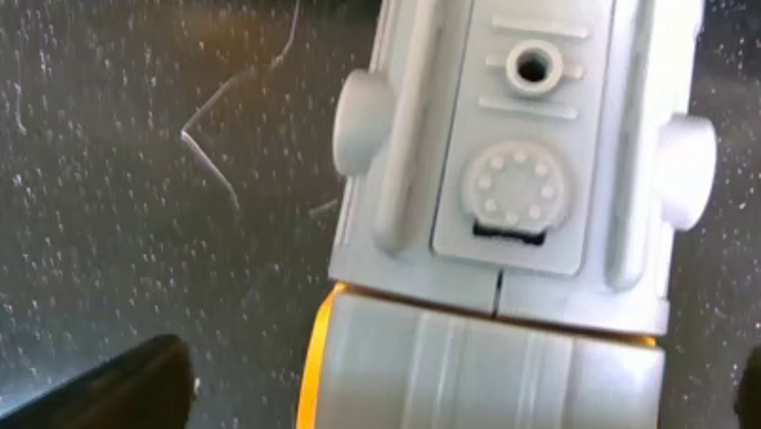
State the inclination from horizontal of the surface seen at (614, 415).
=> 9°.
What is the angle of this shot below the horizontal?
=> 78°.
